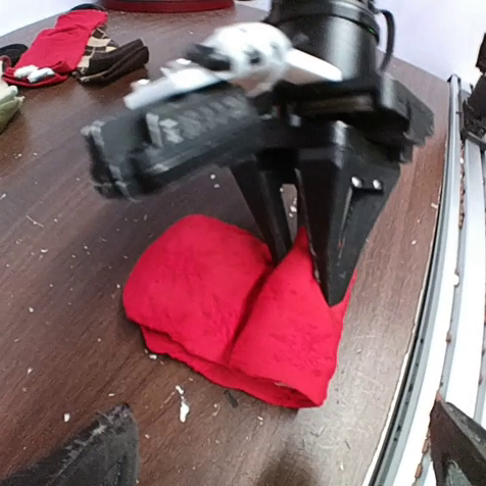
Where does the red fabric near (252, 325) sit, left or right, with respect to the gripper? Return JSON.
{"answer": "left"}

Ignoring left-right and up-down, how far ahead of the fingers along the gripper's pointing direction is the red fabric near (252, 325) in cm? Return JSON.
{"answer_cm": 5.6}

